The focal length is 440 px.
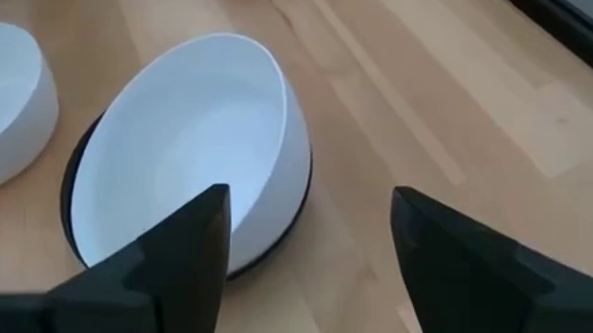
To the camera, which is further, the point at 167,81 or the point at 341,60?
the point at 341,60

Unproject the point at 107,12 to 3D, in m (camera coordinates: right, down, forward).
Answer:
(-0.201, -0.163, 0.446)

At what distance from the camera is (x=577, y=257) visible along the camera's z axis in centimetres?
27.9

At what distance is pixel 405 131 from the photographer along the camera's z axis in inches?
13.32

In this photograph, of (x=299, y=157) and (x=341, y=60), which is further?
(x=341, y=60)

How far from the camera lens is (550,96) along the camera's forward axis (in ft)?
1.13

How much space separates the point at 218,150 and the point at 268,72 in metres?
0.07

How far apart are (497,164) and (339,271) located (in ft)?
0.45

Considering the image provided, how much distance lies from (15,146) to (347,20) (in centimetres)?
30.1

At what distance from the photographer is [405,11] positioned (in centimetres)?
41.0

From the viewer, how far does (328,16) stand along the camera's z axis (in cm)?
41.4

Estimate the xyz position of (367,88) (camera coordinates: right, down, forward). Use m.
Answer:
(0.058, -0.065, 0.363)

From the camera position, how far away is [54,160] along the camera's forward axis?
0.35 metres

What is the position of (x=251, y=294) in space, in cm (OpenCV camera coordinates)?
(-2.9, 8.1, 28.2)

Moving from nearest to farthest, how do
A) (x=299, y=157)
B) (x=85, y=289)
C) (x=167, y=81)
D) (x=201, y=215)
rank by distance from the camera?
(x=85, y=289), (x=201, y=215), (x=299, y=157), (x=167, y=81)

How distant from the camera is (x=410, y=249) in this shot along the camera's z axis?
0.323 feet

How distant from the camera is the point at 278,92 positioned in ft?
0.87

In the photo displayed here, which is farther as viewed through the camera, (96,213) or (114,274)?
(96,213)

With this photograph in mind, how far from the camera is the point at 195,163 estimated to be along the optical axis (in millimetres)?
297

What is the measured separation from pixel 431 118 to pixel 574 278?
288mm

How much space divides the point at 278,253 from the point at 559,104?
0.796 feet

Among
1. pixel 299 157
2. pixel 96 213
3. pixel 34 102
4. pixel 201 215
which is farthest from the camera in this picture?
pixel 34 102

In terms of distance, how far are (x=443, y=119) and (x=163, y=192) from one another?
21.5 cm
